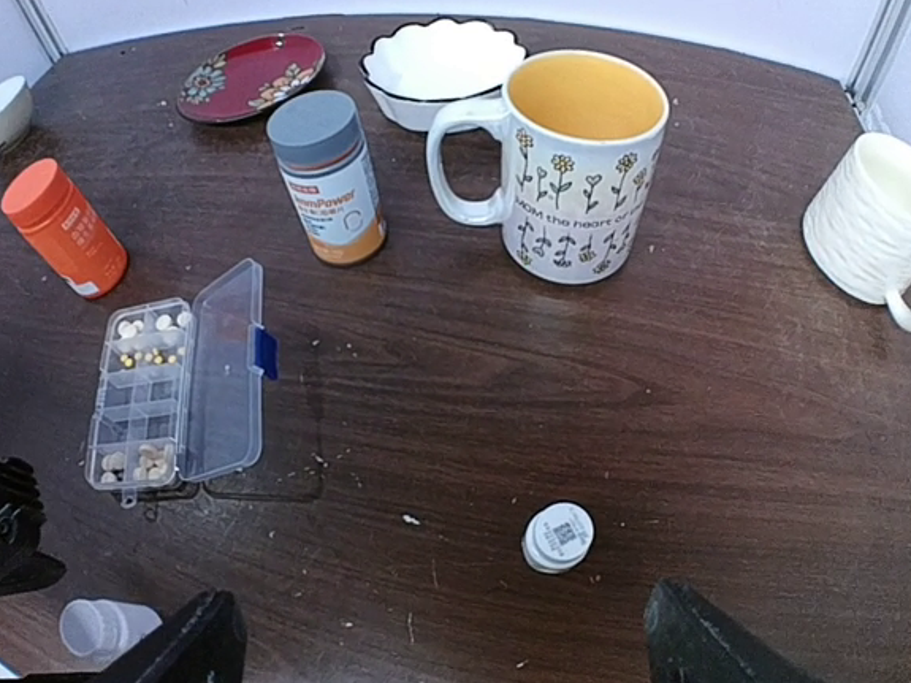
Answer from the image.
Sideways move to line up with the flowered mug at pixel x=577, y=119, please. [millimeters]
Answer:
82 mm to the right
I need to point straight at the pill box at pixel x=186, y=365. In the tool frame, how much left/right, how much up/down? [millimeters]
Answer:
158 mm to the left and 54 mm down
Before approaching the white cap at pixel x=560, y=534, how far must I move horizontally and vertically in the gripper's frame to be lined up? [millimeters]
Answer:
50 mm to the right and 74 mm down
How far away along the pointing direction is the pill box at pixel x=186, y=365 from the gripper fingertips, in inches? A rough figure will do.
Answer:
8 in
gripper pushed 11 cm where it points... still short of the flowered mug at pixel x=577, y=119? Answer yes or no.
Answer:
yes
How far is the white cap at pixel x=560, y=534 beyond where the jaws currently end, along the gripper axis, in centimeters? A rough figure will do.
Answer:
10 cm
